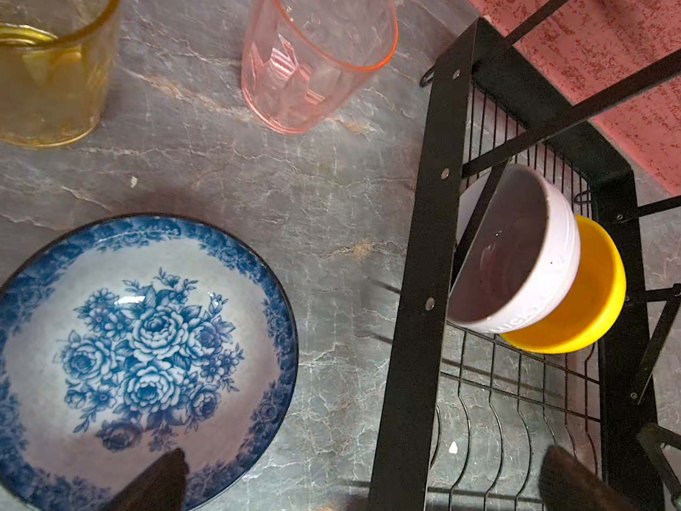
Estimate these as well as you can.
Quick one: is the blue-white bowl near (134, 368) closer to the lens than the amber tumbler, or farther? farther
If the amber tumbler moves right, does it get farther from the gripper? no
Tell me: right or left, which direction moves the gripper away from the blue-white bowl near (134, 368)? right
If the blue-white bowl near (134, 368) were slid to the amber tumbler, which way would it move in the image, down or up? up
